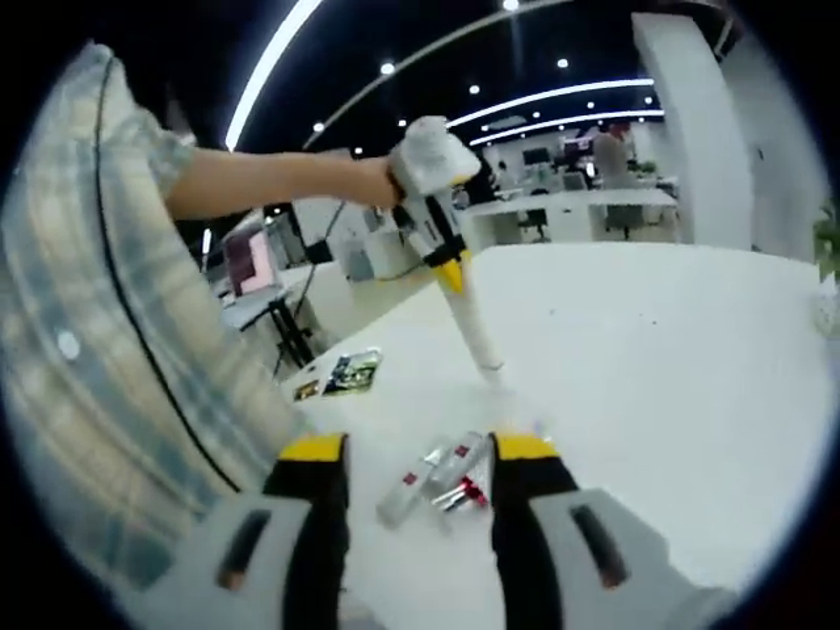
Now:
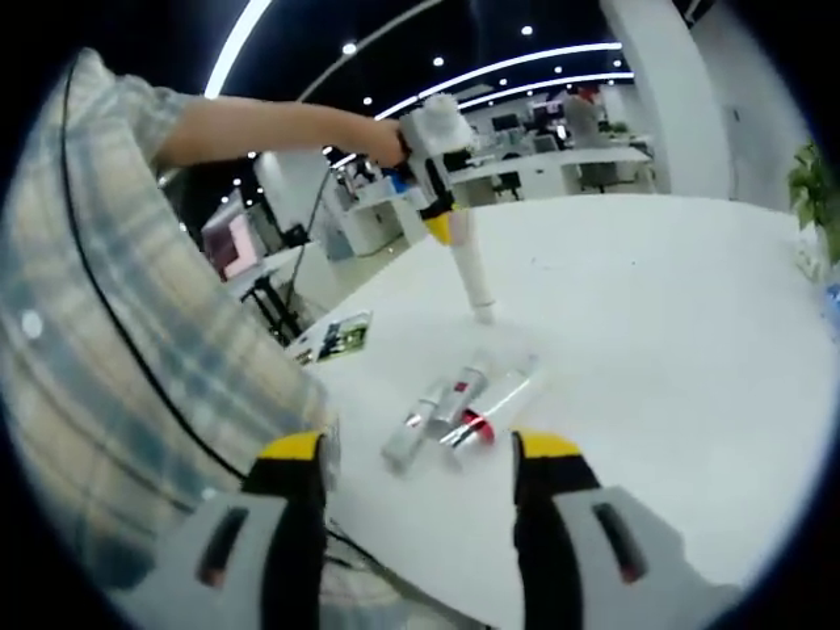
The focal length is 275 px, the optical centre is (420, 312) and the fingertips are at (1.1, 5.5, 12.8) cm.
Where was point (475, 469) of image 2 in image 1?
[467, 534]
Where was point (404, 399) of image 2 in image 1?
[405, 452]
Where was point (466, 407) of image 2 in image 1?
[465, 474]
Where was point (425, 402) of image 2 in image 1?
[424, 461]
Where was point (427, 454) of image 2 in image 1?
[421, 513]
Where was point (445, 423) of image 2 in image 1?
[442, 485]
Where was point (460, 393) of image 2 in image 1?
[460, 457]
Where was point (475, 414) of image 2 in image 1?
[473, 482]
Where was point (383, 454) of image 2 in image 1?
[378, 508]
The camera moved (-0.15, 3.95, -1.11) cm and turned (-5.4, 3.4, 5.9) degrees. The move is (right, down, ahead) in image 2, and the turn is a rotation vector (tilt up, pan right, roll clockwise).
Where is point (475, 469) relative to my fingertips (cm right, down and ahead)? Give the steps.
Same point in image 1: (467, 534)
Lens distortion: too large to triangulate
Estimated depth ~ 24.0 cm
Right of the camera ~ 5.5 cm
Down from the camera ~ 15.7 cm
Offset = (right, down, depth) - fingertips = (5.5, 15.7, 24.0) - (1.1, 5.5, 12.8) = (4.4, 10.2, 11.2) cm
Would the fingertips close on that exact spot? no
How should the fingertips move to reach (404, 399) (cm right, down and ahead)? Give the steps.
Same point in image 1: (405, 452)
Lens distortion: too large to triangulate
Estimated depth ~ 36.2 cm
Right of the camera ~ -2.2 cm
Down from the camera ~ 11.8 cm
Offset = (right, down, depth) - fingertips = (-2.2, 11.8, 36.2) - (1.1, 5.5, 12.8) = (-3.3, 6.3, 23.4) cm
Would the fingertips close on that exact spot? no
